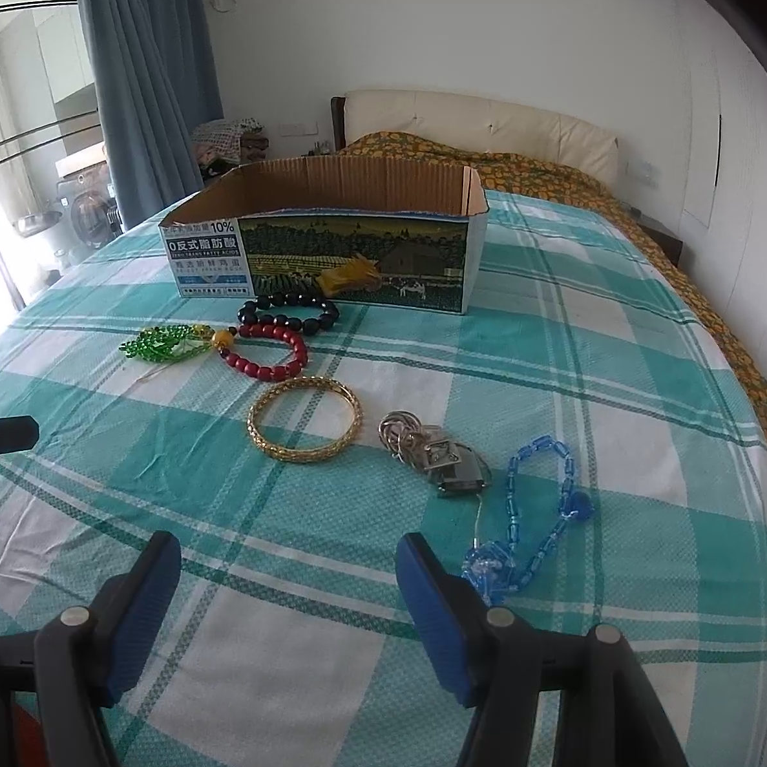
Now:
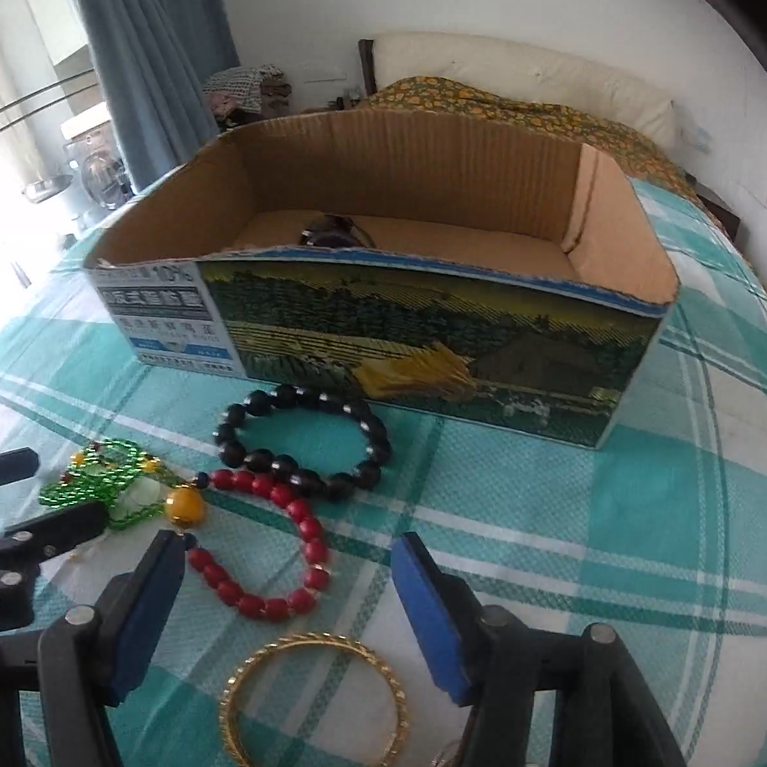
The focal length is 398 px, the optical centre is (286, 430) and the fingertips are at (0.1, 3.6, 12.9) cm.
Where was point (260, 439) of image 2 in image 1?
[265, 312]
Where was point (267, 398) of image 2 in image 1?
[268, 299]
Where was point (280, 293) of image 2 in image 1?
[280, 234]
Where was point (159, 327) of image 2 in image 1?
[203, 265]
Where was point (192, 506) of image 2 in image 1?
[227, 337]
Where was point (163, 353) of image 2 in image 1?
[200, 285]
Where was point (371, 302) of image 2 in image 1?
[324, 235]
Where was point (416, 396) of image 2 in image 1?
[351, 291]
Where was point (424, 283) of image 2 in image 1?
[349, 222]
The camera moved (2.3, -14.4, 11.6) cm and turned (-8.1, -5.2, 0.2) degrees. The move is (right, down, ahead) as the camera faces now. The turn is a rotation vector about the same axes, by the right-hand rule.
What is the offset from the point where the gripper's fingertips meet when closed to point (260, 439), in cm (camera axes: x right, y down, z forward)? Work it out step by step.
Same point in image 1: (265, 312)
Lens distortion: small
Corrected for the turn = (265, 312) rotated by (8.1, 5.2, -0.2) degrees = (301, 248)
Disparity in y = 248 − 439 = -191 px
Pixels from centre = 248 − 430 = -182 px
Depth = (focal length × move down − pixels from centre × move ahead) / disparity = (398 × (-14.4) − (-182) × 11.6) / (-191) = (-5731.2 − (-2111.2)) / (-191) = -3620 / (-191) = 19.0 cm
Right of the camera = (x − centre x) × depth / focal length = (260 − 286) × 19.0 / 398 = -1.2 cm
Down from the camera = (y − centre y) × depth / focal length = (439 − 430) × 19.0 / 398 = 0.4 cm
From the fingertips = (right, down, depth) − fingertips = (-1.2, 0.4, 19.0) − (0.1, 3.6, 12.9) = (-1.3, -3.2, 6.1) cm
Between the fingers? no
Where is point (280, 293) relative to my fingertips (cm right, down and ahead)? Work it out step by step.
Same point in image 1: (280, 234)
Lens distortion: too large to triangulate
Depth by eye ≈ 15.1 cm
Right of the camera ≈ -0.2 cm
Down from the camera ≈ -5.4 cm
From the fingertips = (right, down, depth) − fingertips = (-0.2, -5.4, 15.1) − (0.1, 3.6, 12.9) = (-0.3, -9.0, 2.2) cm
Between the fingers? no
